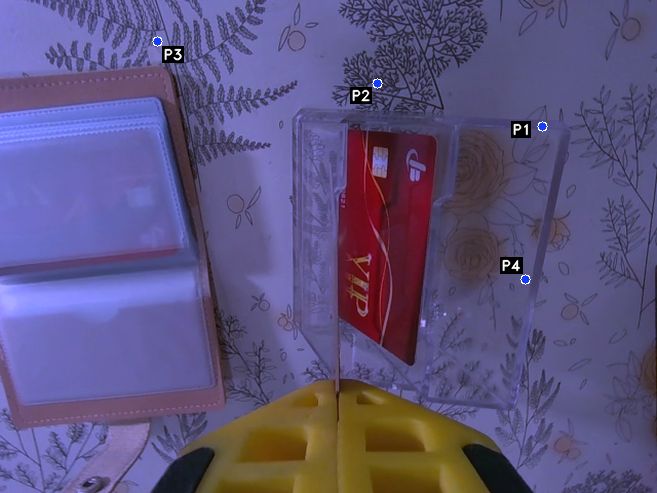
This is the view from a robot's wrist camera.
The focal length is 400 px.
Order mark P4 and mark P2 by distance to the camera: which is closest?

mark P2

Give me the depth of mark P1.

0.178 m

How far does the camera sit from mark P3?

0.160 m

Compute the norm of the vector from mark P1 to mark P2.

0.077 m

